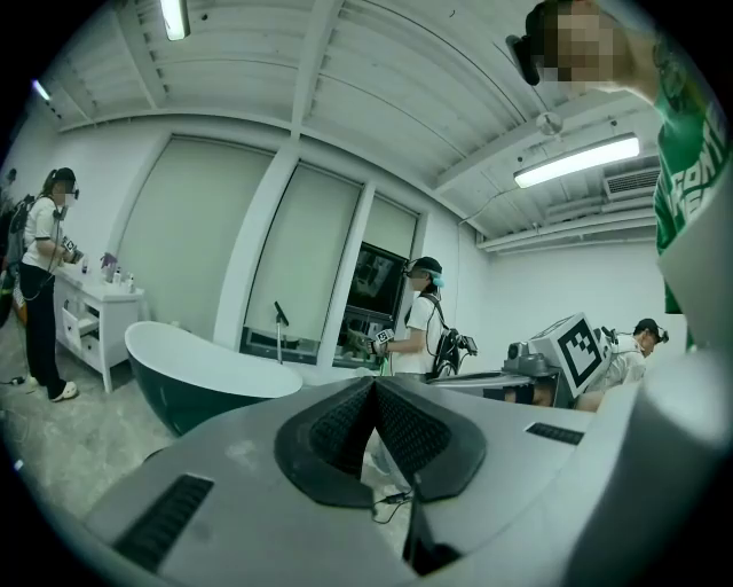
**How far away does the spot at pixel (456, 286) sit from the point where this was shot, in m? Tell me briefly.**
Approximately 2.2 m.

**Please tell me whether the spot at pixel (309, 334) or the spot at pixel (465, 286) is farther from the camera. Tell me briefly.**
The spot at pixel (465, 286), by depth.

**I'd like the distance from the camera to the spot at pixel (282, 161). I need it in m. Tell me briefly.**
Close to 1.4 m.

